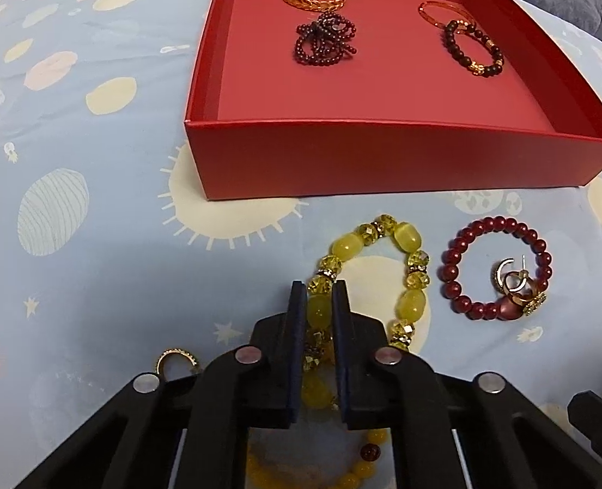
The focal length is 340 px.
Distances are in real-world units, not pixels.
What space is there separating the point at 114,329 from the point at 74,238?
0.048 metres

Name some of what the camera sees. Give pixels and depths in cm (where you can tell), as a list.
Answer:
- red box (371, 160): 12.4 cm
- bedsheet (46, 286): 11.9 cm
- yellow bead bracelet (408, 308)

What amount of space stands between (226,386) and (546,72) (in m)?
0.280

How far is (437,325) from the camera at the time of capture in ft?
0.427

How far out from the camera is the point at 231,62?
0.585 ft

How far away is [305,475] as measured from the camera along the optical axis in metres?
0.103

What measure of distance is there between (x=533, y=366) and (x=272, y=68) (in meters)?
0.215

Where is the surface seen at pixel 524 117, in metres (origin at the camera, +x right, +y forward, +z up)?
(0.160, 0.188, 0.086)

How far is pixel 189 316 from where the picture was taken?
0.124 meters

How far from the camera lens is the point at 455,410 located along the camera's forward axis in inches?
2.64

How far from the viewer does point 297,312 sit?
0.341 feet

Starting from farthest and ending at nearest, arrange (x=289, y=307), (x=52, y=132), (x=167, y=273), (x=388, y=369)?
1. (x=52, y=132)
2. (x=167, y=273)
3. (x=289, y=307)
4. (x=388, y=369)

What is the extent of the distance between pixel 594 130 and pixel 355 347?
0.697ft

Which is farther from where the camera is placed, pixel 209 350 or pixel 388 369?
pixel 209 350

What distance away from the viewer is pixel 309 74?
7.09 inches

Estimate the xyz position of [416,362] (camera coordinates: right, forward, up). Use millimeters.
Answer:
(28, 77, -30)

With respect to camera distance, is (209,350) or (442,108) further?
(442,108)

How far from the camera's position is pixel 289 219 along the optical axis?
0.143 m
